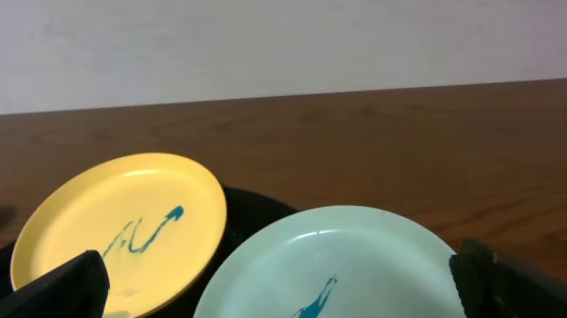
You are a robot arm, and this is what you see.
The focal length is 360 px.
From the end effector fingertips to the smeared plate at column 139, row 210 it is 11 inches.
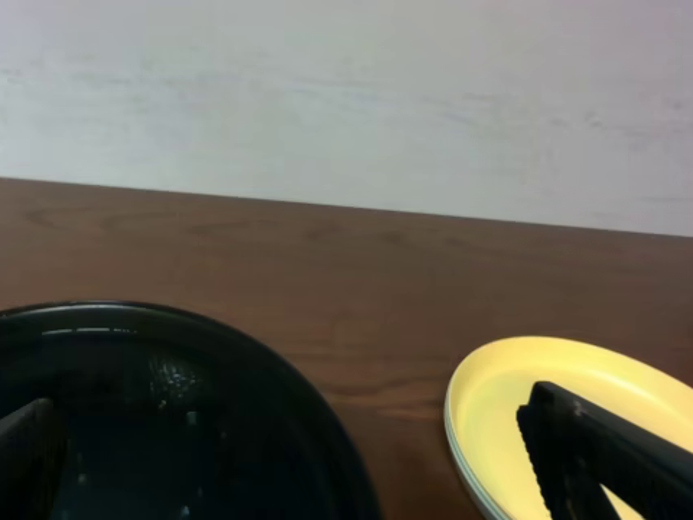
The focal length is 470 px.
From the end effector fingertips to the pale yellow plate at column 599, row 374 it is 14 inches.
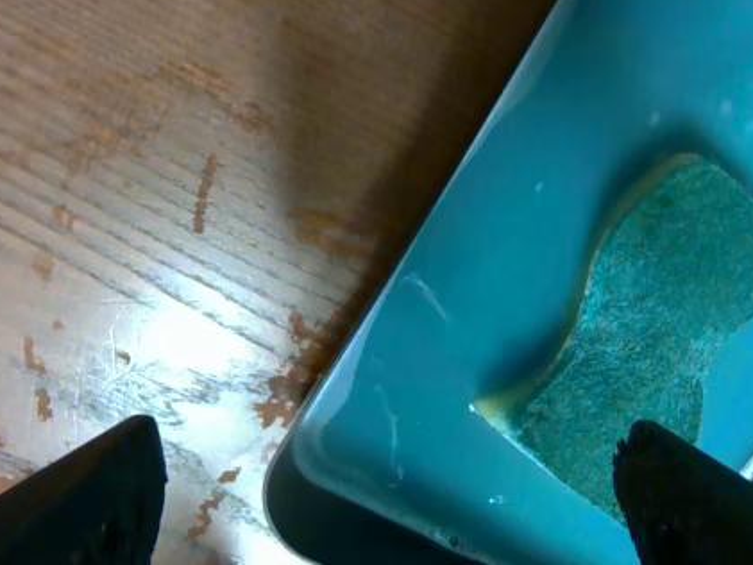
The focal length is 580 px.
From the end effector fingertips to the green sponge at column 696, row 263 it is 6 inches.
